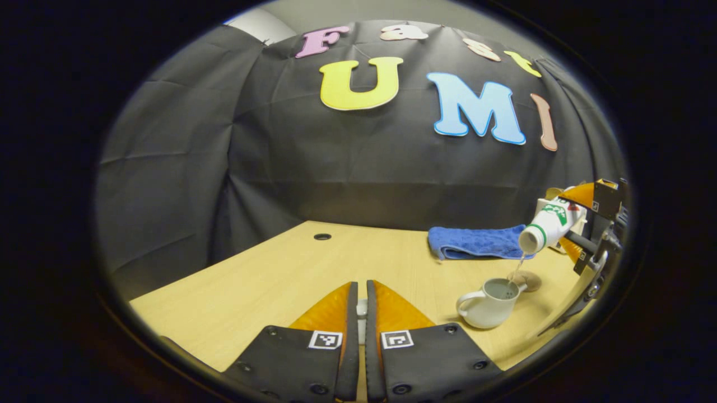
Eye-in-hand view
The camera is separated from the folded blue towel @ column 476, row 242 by 15.7 inches.
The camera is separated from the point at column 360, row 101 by 22.0 inches.
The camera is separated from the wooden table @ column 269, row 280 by 11.4 inches.
